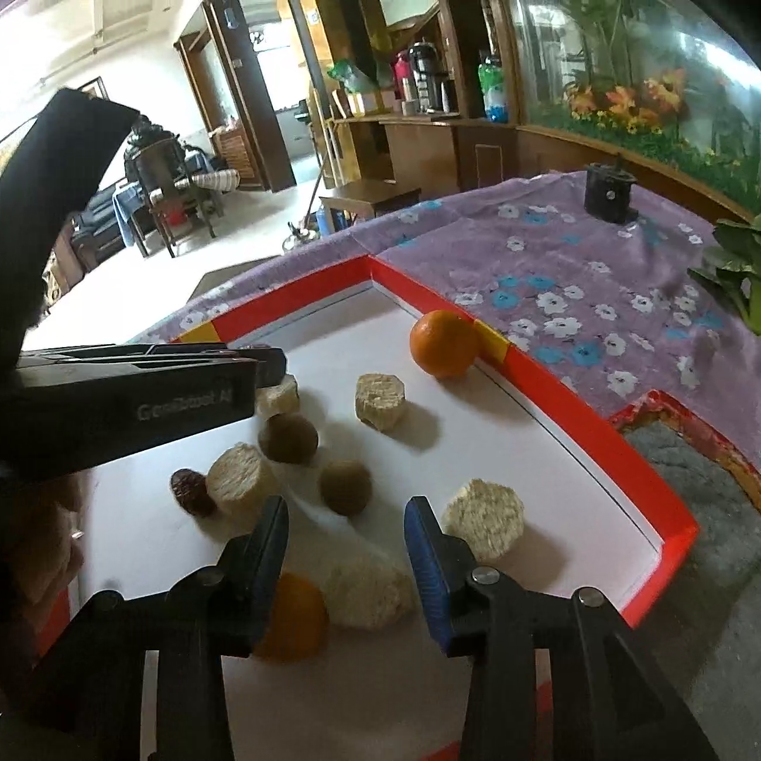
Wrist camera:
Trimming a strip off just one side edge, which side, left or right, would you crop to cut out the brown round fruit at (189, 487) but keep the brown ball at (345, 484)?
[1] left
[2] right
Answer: [1] left
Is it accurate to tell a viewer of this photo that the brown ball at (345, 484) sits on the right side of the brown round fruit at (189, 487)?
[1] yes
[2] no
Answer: [1] yes
